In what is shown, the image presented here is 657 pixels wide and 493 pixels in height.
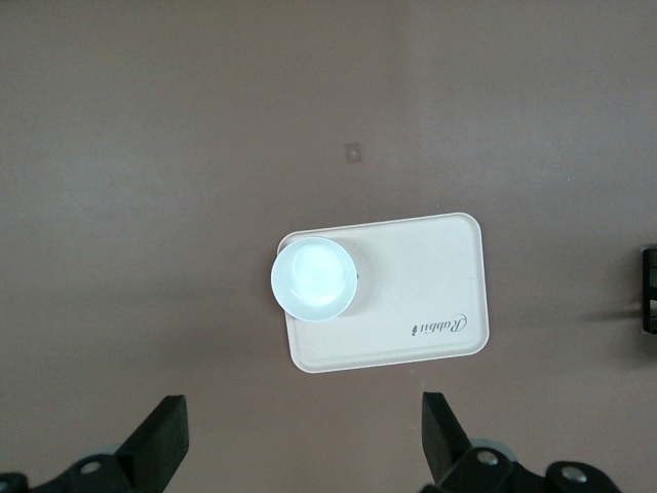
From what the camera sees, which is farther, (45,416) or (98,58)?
(45,416)

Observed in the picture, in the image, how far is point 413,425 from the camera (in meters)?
0.629

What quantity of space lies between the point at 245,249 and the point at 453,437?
518 mm

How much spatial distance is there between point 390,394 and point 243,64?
1.796 feet

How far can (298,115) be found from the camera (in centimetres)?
58.4

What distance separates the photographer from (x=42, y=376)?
0.624m

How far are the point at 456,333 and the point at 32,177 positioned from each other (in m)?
0.686

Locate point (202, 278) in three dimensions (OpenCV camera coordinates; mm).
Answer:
(-197, 43, 608)

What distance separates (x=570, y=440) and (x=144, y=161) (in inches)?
31.21

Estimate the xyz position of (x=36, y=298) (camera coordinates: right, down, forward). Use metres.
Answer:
(-0.459, 0.074, 0.612)

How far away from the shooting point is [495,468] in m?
0.099

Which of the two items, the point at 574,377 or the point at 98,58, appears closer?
the point at 98,58

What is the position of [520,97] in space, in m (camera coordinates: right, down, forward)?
(0.278, -0.226, 0.580)

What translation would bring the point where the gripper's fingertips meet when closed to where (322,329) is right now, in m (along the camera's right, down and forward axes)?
(-0.003, 0.058, 0.449)

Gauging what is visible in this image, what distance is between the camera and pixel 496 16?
569 mm

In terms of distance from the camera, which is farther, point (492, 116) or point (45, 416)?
point (45, 416)

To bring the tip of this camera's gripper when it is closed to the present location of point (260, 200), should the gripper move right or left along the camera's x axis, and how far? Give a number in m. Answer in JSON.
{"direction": "left", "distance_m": 0.097}

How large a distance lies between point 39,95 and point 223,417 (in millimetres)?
561

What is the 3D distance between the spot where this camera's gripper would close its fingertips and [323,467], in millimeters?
552

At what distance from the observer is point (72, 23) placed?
0.573m

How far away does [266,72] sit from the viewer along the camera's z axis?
1.897 feet

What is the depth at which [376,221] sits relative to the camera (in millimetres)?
599

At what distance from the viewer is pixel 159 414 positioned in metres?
0.132

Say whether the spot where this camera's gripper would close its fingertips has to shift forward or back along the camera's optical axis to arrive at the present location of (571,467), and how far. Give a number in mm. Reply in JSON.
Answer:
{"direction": "back", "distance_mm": 67}

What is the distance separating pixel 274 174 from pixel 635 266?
568mm
